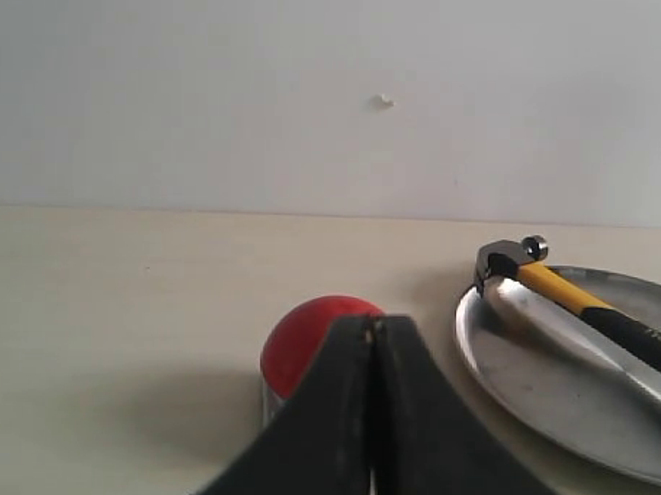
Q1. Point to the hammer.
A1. [645, 349]

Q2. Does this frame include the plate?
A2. yes

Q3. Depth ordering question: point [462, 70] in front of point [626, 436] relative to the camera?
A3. no

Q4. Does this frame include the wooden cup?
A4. no

